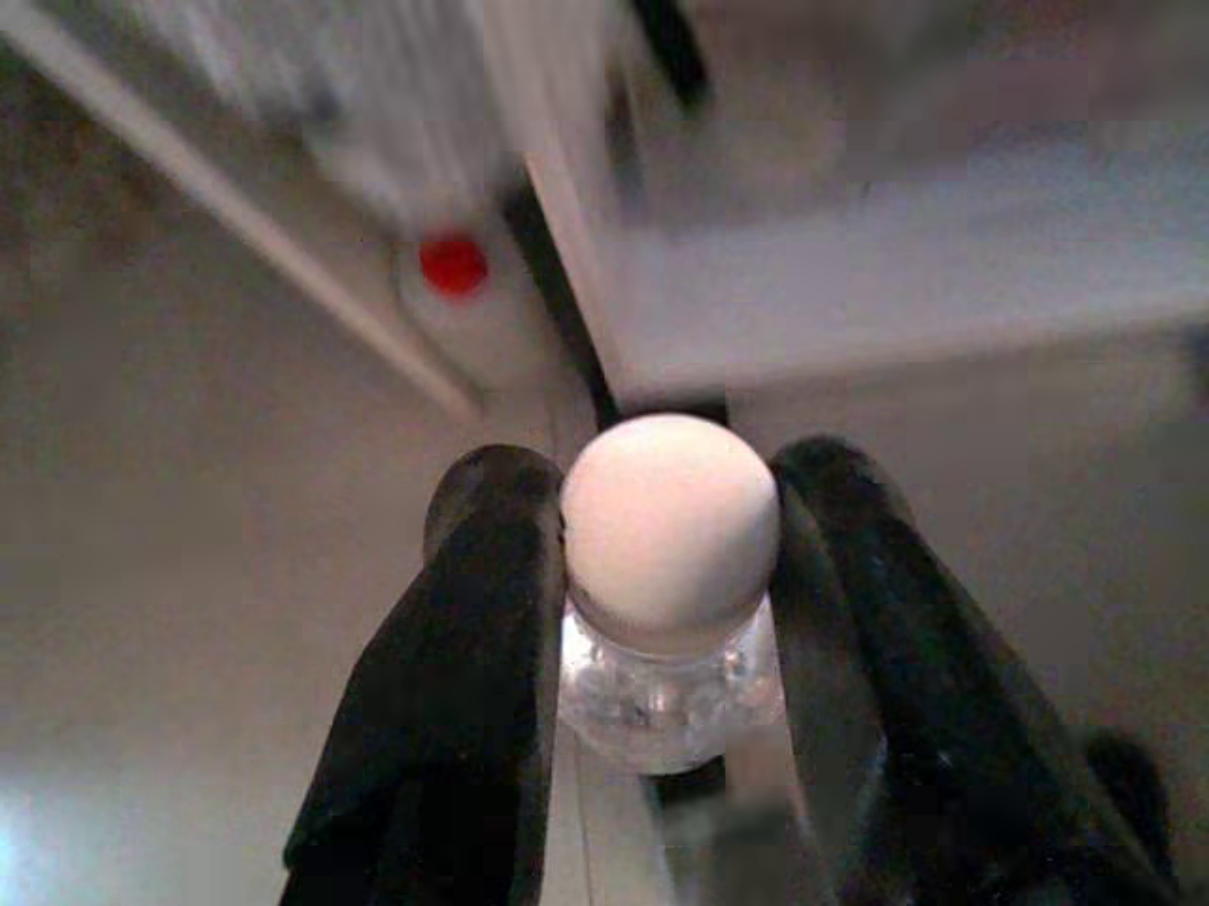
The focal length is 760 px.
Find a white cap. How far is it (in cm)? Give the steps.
Pixel: (669, 501)
Edge pixels: (669, 416), (669, 654)
Apparent size = 654 - 416 = 238 px
Real size: about 2.8 cm
Distance from the camera = focal length * real size / apparent size = 760 * 2.8 / 238 = 8.9 cm
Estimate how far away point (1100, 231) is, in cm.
57.8
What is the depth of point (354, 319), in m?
0.468
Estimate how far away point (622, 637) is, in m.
0.088
